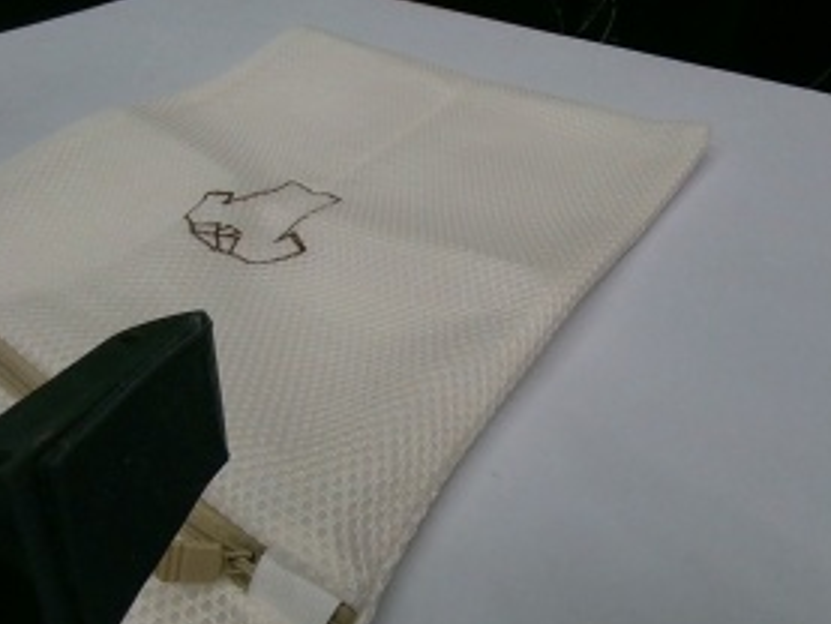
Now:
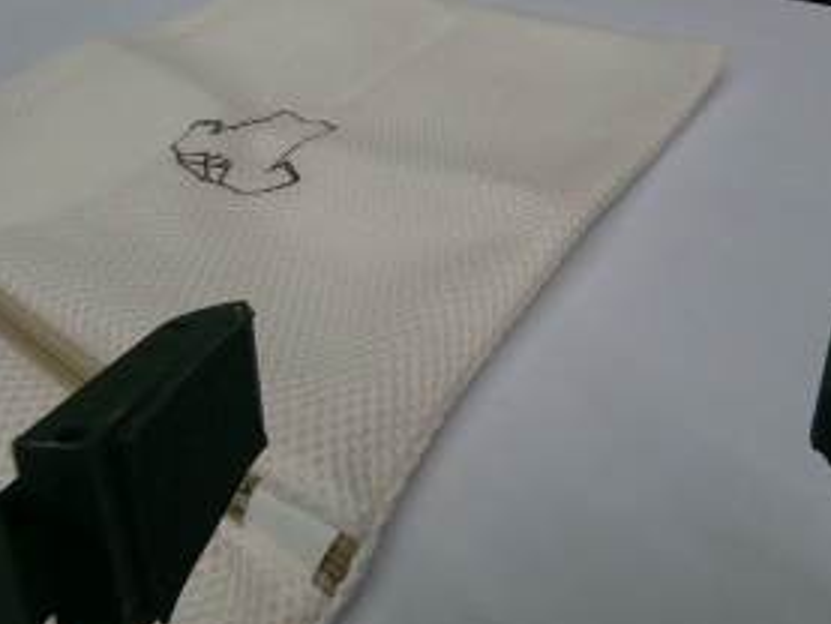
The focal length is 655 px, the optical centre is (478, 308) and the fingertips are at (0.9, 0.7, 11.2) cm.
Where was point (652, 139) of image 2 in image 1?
[638, 217]
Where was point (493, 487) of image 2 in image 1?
[487, 557]
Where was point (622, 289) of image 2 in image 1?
[610, 365]
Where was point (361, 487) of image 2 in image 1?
[361, 557]
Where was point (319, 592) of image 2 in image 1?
out of view
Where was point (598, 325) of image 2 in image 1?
[587, 400]
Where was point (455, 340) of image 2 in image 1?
[452, 414]
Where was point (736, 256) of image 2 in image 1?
[718, 334]
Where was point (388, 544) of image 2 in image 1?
[386, 612]
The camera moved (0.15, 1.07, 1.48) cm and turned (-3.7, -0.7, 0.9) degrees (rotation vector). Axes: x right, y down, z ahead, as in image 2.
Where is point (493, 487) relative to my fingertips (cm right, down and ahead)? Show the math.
Match in image 1: (487, 557)
Lens distortion: small
Corrected for the turn = (487, 557) rotated by (3.7, 0.7, -0.9) degrees = (498, 510)
Shift in y = 510 - 487 = 23 px
Pixels from centre = 510 - 308 = 202 px
Depth = (focal length · move down - pixels from centre · move ahead) / shift = (655 · 1.07 - 202 · 1.48) / 23 = (700.85 - 298.96) / 23 = 401.89 / 23 = 17.5 cm
Right of the camera = (x - centre x) · depth / focal length = (493 - 478) · 17.5 / 655 = 0.4 cm
Down from the camera = (y - centre y) · depth / focal length = (487 - 308) · 17.5 / 655 = 4.8 cm
From the fingertips = (right, down, depth) - fingertips = (0.4, 4.8, 17.5) - (0.9, 0.7, 11.2) = (-0.5, 4.1, 6.3) cm
Would the fingertips close on that exact spot? no
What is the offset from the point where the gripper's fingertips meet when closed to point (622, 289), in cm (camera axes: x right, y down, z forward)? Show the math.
Match in image 1: (610, 365)
Lens distortion: small
Corrected for the turn = (610, 365) rotated by (3.7, 0.7, -0.9) degrees = (618, 321)
Shift in y = 321 - 289 = 32 px
Pixels from centre = 321 - 308 = 13 px
Depth = (focal length · move down - pixels from centre · move ahead) / shift = (655 · 1.07 - 13 · 1.48) / 32 = (700.85 - 19.24) / 32 = 681.61 / 32 = 21.3 cm
Right of the camera = (x - centre x) · depth / focal length = (622 - 478) · 21.3 / 655 = 4.7 cm
Down from the camera = (y - centre y) · depth / focal length = (289 - 308) · 21.3 / 655 = -0.6 cm
From the fingertips = (right, down, depth) - fingertips = (4.7, -0.6, 21.3) - (0.9, 0.7, 11.2) = (3.8, -1.3, 10.1) cm
Would the fingertips close on that exact spot? no
